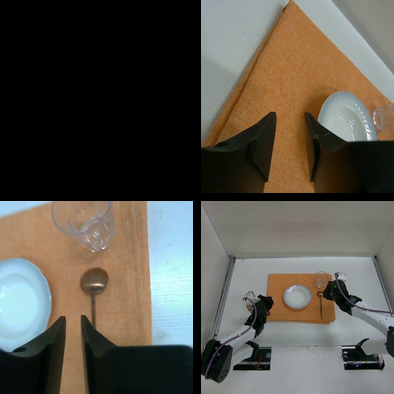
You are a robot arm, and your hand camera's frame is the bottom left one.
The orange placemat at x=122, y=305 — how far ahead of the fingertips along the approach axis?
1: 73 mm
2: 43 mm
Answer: 1: 73 mm
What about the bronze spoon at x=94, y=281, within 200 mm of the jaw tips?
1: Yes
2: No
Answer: 1: Yes
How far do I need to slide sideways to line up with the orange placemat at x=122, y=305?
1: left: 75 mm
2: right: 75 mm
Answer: 2: right: 75 mm
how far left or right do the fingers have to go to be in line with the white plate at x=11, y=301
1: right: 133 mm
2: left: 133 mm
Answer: 2: left: 133 mm
